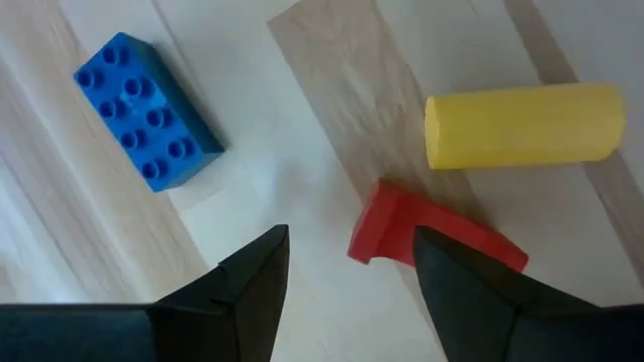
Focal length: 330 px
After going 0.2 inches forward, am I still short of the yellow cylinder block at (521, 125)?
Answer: yes
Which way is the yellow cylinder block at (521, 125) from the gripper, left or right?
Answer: right
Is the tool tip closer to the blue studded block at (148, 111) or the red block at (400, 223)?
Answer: red block
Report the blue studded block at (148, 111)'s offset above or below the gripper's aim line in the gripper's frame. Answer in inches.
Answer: up 1.5
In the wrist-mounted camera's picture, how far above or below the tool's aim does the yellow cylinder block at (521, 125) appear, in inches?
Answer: up 1.4
